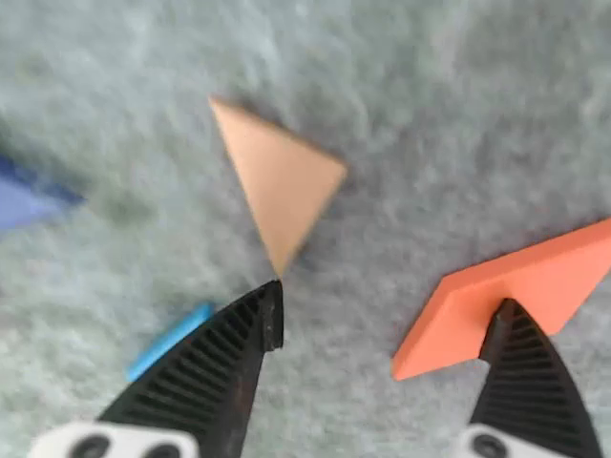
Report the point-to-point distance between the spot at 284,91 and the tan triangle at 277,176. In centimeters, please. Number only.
1.8

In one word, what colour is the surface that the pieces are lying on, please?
Grey

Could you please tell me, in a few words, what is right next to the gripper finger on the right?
An orange block

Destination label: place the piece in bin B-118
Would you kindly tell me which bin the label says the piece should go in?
The piece should go in bin B-118.

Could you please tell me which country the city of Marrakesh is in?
Marrakesh is in Morocco.

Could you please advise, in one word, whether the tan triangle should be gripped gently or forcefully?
Gently

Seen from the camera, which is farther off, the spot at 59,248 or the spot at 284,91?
spot at 59,248

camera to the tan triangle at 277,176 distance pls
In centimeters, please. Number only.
9.6

